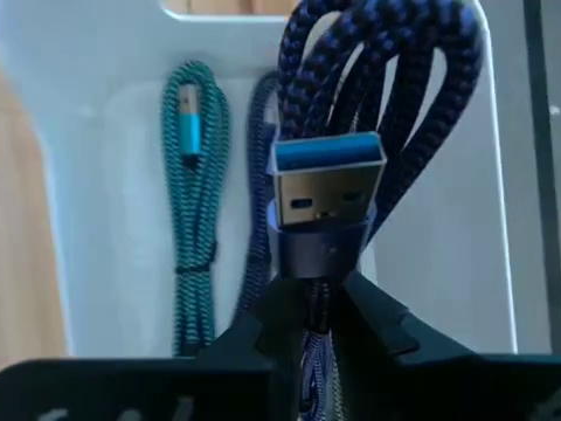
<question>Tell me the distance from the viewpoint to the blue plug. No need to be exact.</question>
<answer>about 0.06 metres</answer>
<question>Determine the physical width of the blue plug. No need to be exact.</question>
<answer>about 0.02 metres</answer>
